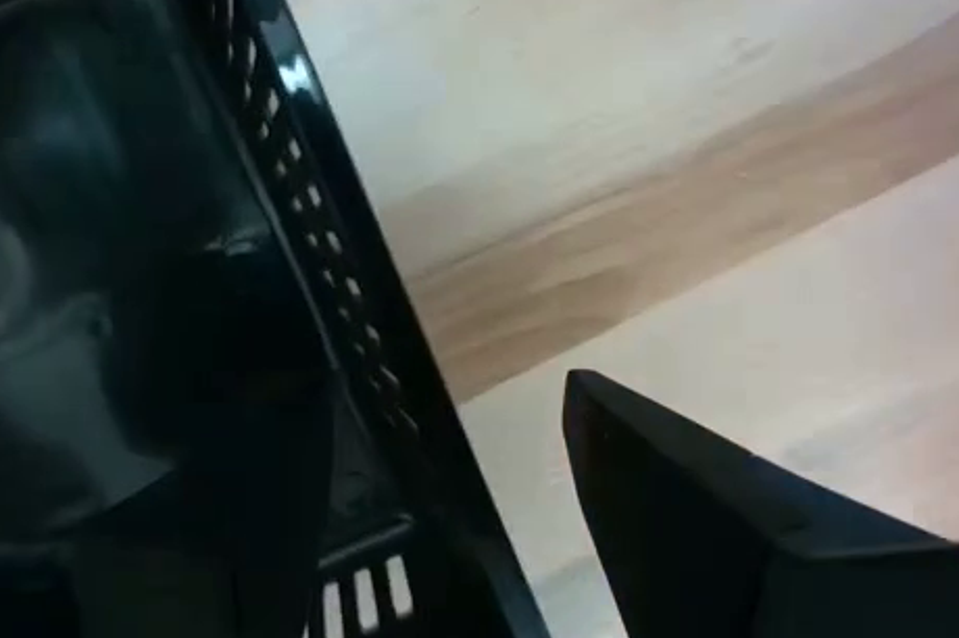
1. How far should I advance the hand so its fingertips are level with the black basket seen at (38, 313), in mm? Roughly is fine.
34 mm.
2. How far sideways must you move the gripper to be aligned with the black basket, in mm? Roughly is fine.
83 mm left.
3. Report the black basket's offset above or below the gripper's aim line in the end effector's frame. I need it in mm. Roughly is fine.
2 mm up.
